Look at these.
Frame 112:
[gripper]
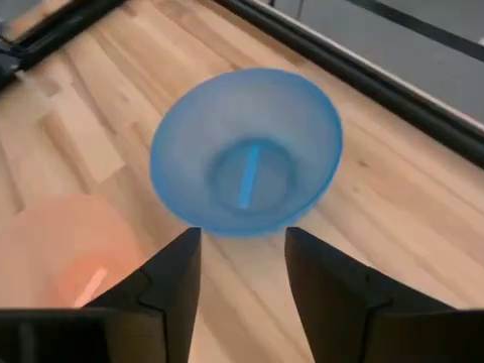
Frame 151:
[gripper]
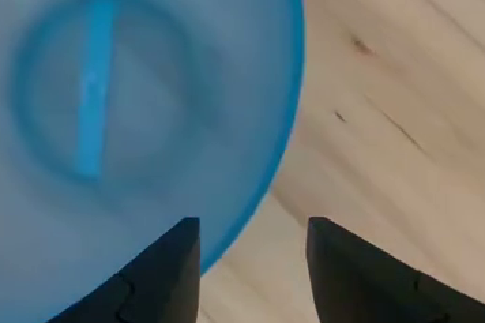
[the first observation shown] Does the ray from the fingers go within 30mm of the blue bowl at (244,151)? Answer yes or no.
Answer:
No.
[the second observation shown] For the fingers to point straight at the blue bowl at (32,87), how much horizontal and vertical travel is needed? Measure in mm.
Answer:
left by 98 / up by 14
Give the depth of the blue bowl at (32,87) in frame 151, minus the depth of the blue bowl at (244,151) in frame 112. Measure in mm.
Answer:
-159
